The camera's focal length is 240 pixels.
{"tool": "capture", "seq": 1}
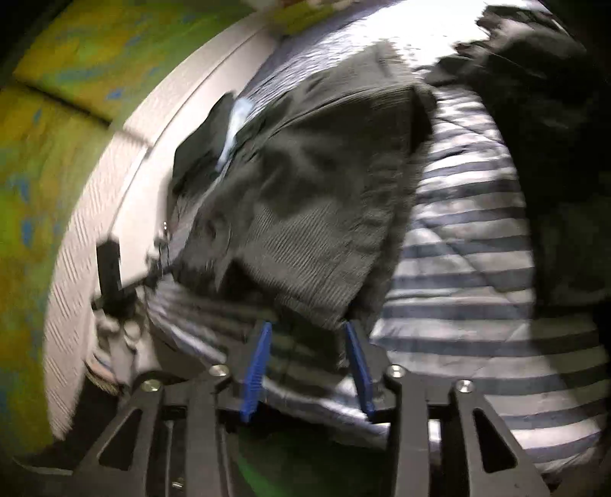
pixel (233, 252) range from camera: 0.274 meters
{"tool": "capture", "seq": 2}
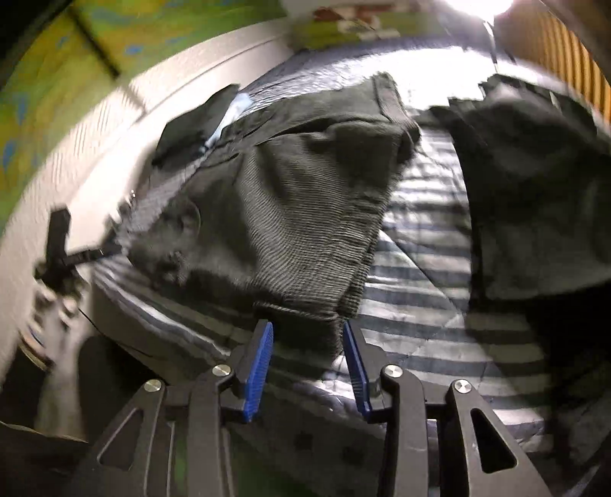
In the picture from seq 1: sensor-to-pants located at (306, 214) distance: 0.208 meters
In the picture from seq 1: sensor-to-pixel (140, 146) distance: 0.631 meters
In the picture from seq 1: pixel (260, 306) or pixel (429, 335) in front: pixel (429, 335)
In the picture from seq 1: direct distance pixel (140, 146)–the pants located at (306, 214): 0.869 meters
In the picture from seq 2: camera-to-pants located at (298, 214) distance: 0.213 meters
